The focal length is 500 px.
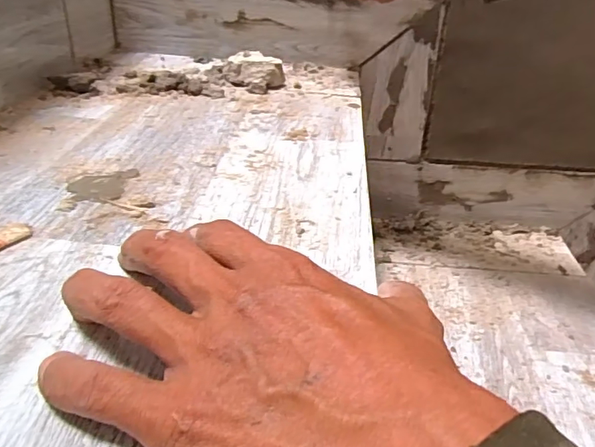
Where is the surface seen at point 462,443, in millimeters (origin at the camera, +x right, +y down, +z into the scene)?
(37, 49, 113)

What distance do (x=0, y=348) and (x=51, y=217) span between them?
9.4 cm

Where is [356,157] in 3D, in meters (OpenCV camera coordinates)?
(0.042, -0.047, 0.357)

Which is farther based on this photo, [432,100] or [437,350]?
[432,100]

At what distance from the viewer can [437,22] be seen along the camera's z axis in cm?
53.0

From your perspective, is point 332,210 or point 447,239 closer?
point 332,210

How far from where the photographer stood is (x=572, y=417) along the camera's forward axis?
0.400 m

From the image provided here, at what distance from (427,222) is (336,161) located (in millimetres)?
324

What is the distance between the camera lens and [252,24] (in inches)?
21.40

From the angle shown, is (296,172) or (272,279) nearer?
(272,279)

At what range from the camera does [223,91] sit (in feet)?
1.483

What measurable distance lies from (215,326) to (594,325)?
0.461 m

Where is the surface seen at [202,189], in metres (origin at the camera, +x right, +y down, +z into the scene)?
(-0.057, -0.021, 0.301)

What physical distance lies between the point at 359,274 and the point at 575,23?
17.17 inches

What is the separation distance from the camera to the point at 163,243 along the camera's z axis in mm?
191

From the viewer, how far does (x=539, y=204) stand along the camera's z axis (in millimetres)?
629

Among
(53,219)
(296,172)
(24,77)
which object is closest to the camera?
(53,219)

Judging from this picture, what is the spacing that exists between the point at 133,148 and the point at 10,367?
0.645 ft

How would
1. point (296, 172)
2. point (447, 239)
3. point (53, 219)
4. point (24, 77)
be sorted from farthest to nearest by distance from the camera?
1. point (447, 239)
2. point (24, 77)
3. point (296, 172)
4. point (53, 219)

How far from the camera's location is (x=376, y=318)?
159 mm

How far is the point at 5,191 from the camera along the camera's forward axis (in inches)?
11.06

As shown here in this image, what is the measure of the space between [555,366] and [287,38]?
41.8cm

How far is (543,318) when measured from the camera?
19.54 inches
